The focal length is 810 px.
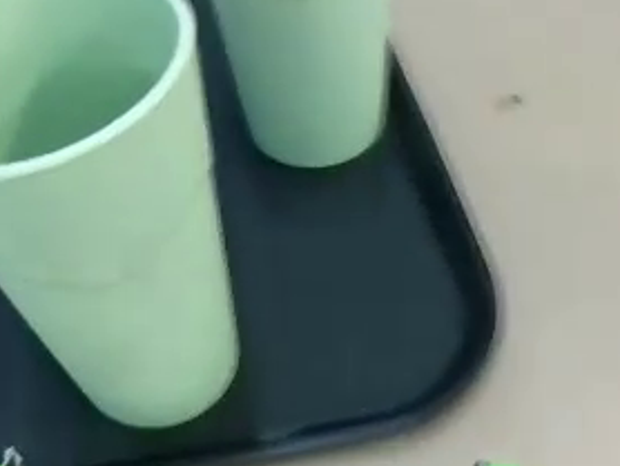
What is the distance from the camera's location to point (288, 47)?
319mm

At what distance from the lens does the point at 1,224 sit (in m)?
0.188

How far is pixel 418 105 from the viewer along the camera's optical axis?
0.382 m

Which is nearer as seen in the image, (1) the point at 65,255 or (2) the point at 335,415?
(1) the point at 65,255

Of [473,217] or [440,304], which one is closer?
[440,304]

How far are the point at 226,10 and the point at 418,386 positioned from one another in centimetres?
16.8

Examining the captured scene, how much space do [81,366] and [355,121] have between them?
0.566 ft

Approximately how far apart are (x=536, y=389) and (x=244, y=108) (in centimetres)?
18.5

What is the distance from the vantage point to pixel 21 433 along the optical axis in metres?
0.303

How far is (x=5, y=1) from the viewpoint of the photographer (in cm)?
22.5

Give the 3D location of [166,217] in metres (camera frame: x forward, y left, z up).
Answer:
(0.213, 0.038, 0.004)

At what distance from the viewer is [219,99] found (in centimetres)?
41.7

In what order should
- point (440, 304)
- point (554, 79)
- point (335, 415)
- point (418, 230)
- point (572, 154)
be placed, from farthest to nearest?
point (554, 79) → point (572, 154) → point (418, 230) → point (440, 304) → point (335, 415)

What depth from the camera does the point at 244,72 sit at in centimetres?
34.7

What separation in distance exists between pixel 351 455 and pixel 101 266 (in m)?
0.133

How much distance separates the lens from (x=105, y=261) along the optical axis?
0.208m

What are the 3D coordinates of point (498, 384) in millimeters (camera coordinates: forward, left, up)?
(308, -75, -59)

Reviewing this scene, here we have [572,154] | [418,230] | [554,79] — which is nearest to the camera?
[418,230]

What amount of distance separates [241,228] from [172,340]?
11.1cm

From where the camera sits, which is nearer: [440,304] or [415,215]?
[440,304]

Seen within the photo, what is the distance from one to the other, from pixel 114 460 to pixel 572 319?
194mm

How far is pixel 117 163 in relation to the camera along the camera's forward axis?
184 millimetres

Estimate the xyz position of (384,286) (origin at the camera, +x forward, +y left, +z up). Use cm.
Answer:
(33.7, -3.2, -2.2)
